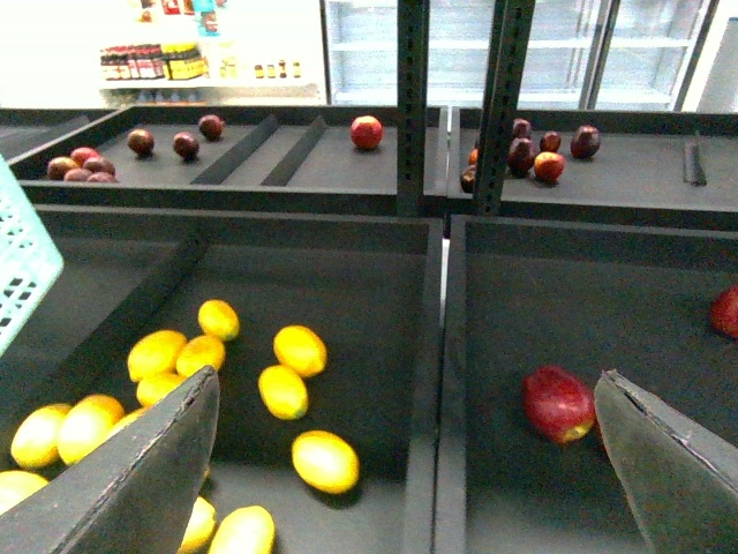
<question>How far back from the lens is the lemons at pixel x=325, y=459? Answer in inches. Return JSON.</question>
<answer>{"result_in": 19.5}</answer>
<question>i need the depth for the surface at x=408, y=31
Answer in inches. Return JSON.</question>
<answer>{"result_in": 28.4}</answer>
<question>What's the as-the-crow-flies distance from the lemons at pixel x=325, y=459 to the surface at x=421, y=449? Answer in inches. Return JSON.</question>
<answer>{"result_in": 4.2}</answer>
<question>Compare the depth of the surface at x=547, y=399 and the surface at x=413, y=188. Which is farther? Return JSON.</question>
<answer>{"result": "surface at x=413, y=188"}</answer>
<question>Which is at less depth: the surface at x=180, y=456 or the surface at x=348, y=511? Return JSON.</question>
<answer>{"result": "surface at x=180, y=456"}</answer>
